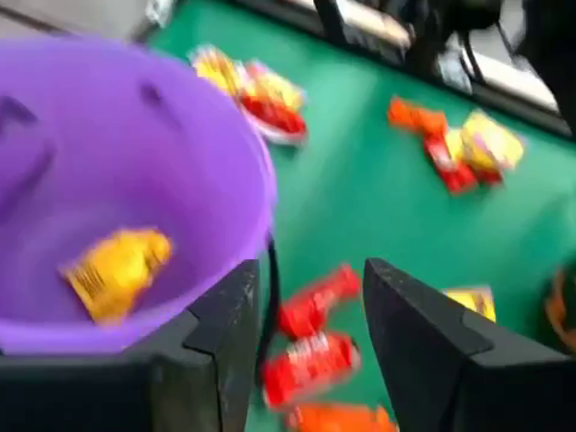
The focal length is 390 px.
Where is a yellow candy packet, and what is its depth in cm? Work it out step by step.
Pixel: (119, 265)
Edges: (83, 301), (167, 237)
Apparent span = sqrt((167 - 83)^2 + (301 - 237)^2) = 106 px
Real span: about 6.6 cm
Depth = focal length * real span / apparent span = 390 * 6.6 / 106 = 24.3 cm
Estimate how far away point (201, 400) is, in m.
0.05
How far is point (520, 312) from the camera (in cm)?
37.6
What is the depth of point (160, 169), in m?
0.28
